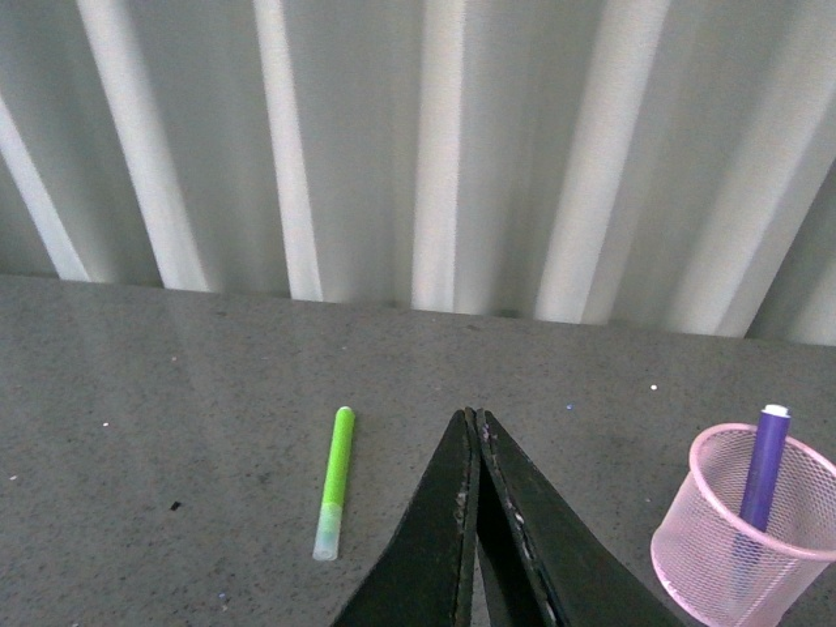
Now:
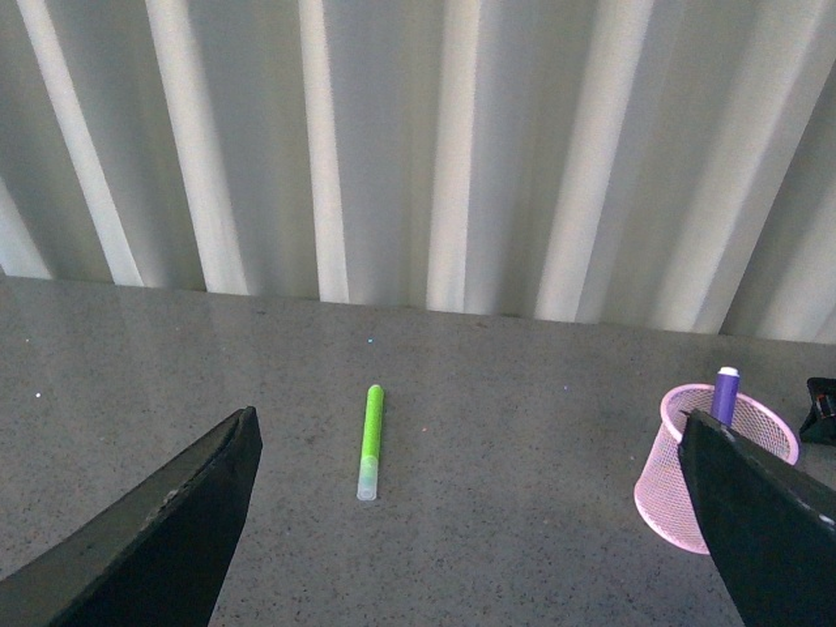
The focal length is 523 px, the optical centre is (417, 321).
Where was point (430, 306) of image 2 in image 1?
[415, 304]
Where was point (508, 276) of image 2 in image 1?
[505, 271]
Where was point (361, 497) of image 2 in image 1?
[318, 556]
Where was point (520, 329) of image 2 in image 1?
[518, 333]
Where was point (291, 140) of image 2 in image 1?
[249, 113]
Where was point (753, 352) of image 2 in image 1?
[786, 359]
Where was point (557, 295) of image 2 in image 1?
[560, 293]
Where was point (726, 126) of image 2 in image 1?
[769, 94]
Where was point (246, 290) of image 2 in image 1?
[206, 286]
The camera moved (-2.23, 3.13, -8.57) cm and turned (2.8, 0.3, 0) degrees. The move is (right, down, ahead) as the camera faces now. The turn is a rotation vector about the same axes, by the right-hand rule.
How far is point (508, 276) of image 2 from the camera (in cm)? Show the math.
Same point in image 1: (505, 271)
Lens distortion: small
Corrected for the turn = (505, 271) rotated by (-2.8, -0.3, 0) degrees = (502, 297)
Disparity in y = 297 − 276 = 21 px
Pixels from centre = 297 − 321 = -24 px
Depth = (focal length × move down − pixels from centre × move ahead) / disparity = (523 × 3.13 − (-24) × (-8.57)) / 21 = (1636.99 − 205.68) / 21 = 1431.31 / 21 = 68.2 cm
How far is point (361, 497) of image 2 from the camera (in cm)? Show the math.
Same point in image 1: (318, 556)
Lens distortion: small
Corrected for the turn = (318, 556) rotated by (-2.8, -0.3, 0) degrees = (313, 588)
Disparity in y = 588 − 497 = 91 px
Pixels from centre = 588 − 321 = 267 px
Depth = (focal length × move down − pixels from centre × move ahead) / disparity = (523 × 3.13 − 267 × (-8.57)) / 91 = (1636.99 − (-2288.19)) / 91 = 3925.18 / 91 = 43.1 cm
